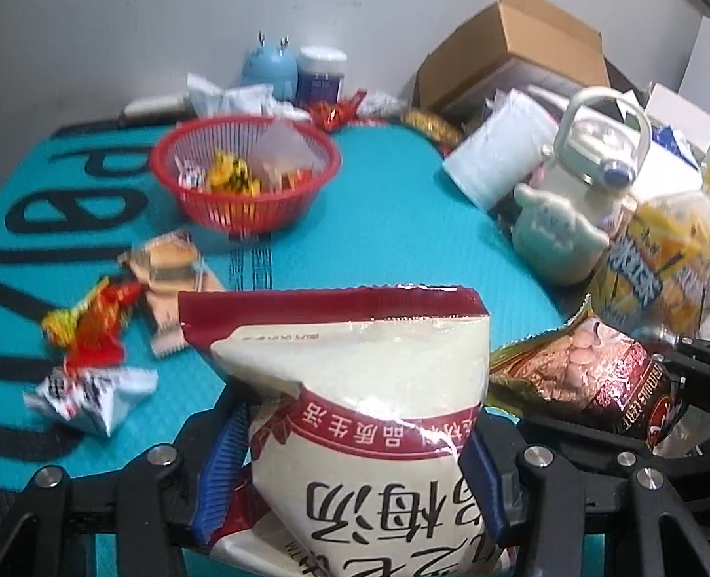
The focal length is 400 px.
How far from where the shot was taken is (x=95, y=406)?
0.180 metres

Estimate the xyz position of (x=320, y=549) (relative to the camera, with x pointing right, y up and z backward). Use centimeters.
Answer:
(-0.7, -5.5, -7.2)

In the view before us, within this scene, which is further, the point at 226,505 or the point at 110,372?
the point at 110,372

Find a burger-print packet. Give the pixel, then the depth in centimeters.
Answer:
(171,276), 26.9 centimeters

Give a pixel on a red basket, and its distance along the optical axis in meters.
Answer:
[247, 178], 0.349 meters

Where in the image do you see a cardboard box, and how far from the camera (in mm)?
[519, 47], 414 mm

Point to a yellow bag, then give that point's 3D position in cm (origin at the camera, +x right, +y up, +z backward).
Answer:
[669,263], at (22.3, 1.5, -22.0)

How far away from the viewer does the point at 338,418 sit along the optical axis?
7.7cm

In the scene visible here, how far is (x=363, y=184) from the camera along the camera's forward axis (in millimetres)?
436

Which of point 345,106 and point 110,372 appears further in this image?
point 345,106

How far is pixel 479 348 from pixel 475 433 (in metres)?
0.021

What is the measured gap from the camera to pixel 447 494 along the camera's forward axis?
0.250 feet

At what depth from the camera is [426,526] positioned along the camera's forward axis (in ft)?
0.244

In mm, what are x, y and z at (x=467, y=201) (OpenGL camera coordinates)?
(126, 97, -432)

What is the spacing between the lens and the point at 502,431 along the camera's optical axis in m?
0.088

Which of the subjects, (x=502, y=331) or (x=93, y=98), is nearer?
(x=502, y=331)

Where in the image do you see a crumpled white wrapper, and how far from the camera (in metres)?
[93,395], 0.184 metres

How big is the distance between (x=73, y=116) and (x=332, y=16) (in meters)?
0.454

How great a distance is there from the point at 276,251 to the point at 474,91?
39.8 centimetres

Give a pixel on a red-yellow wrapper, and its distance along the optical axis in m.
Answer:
[93,329], 0.222 m

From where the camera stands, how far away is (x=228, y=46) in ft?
1.675

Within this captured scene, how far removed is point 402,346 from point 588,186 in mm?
303

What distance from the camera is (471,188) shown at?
0.414m
